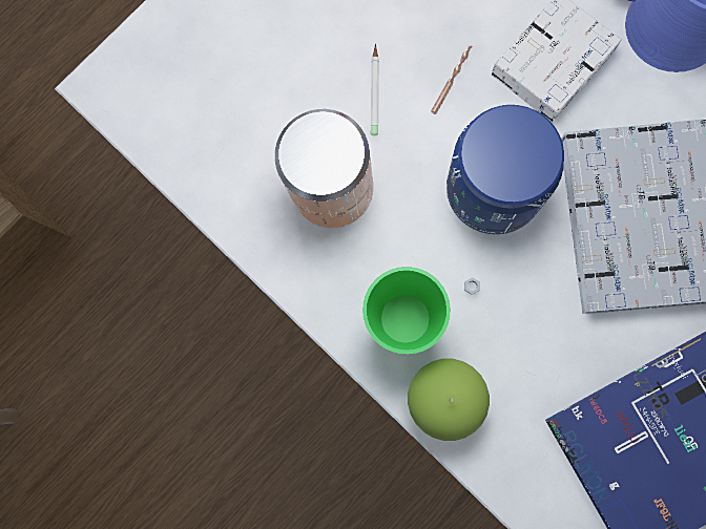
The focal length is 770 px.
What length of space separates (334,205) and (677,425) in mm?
335

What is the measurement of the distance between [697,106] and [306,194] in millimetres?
371

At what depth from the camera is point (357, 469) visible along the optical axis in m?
1.433

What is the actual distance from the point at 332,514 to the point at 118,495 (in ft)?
1.328

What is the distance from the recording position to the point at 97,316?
4.939ft

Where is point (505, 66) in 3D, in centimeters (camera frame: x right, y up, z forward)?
(13.5, 17.5, 68.2)

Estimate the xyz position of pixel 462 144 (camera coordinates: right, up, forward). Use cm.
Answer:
(8.4, 9.2, 59.3)

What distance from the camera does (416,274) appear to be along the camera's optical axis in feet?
1.997

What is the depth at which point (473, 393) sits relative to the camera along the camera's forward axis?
0.610 meters

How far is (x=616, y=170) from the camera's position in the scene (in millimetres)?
667

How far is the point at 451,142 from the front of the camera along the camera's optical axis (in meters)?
0.703

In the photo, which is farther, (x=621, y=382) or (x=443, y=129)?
(x=443, y=129)

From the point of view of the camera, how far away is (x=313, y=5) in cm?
73.1

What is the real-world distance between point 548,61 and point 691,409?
32.0cm

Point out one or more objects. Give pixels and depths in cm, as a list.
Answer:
- cup (406,310): 67.7 cm
- can (326,167): 59.1 cm
- jar (504,168): 58.8 cm

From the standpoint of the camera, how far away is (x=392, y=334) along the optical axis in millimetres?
674
